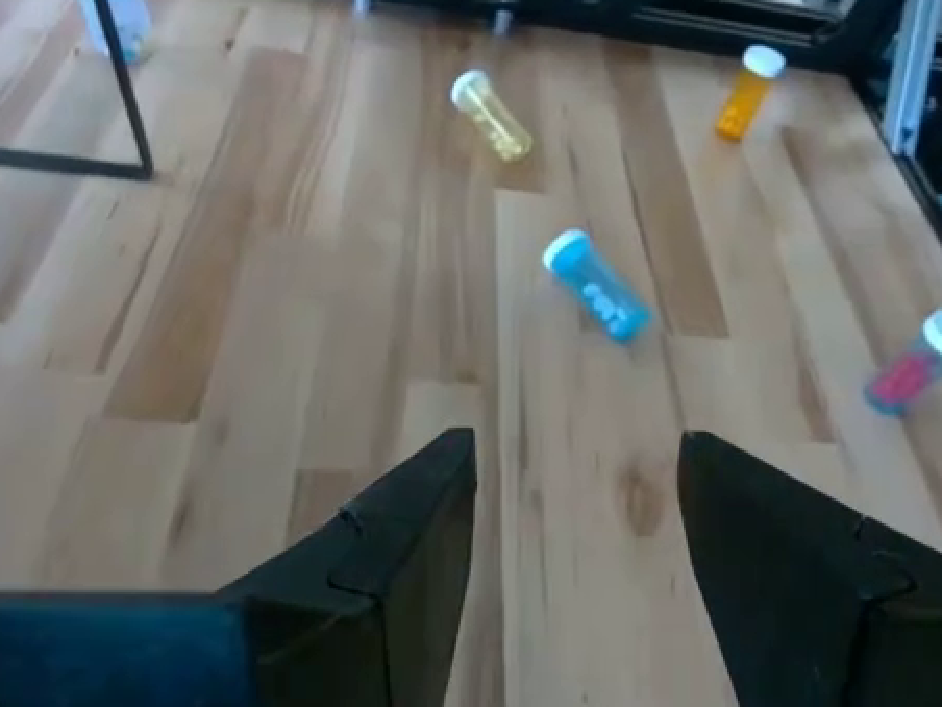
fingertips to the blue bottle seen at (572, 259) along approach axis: 26.5 centimeters
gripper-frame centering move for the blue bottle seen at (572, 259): 1.3 centimeters right, 2.6 centimeters down
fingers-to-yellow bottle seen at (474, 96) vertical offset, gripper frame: 5.8 centimeters up
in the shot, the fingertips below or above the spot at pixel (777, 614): above
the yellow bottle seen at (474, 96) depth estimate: 43.8 centimeters
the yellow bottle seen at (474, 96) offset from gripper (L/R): 4.6 centimeters left
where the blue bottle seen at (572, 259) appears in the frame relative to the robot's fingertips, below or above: above
